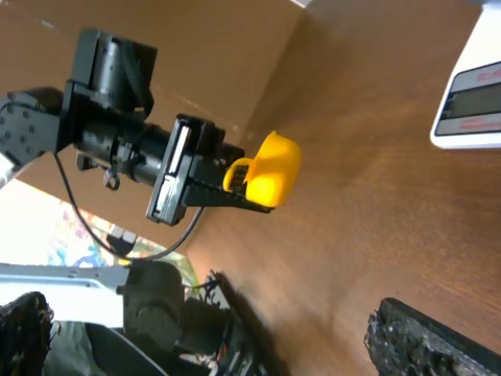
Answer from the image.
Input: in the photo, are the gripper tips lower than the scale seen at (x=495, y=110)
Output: Yes.
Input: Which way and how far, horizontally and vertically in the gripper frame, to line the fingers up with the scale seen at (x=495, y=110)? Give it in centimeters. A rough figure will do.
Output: Shift 20 centimeters right and 2 centimeters up.
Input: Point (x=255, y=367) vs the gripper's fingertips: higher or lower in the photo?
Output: Point (x=255, y=367) is lower in the photo.
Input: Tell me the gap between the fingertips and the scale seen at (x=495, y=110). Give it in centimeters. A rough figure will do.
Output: I'd put it at 26 centimeters.
